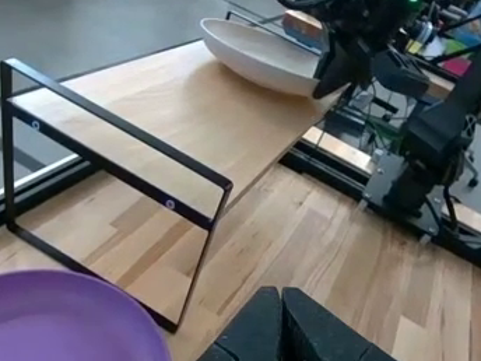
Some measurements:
In a left-to-right scan of the image, is the purple plate @ (37, 332) met before or after the midpoint?
A) after B) before
B)
To put the purple plate @ (37, 332) at the image centre by sliding the object itself, should it move right or left?
A) right B) left
A)
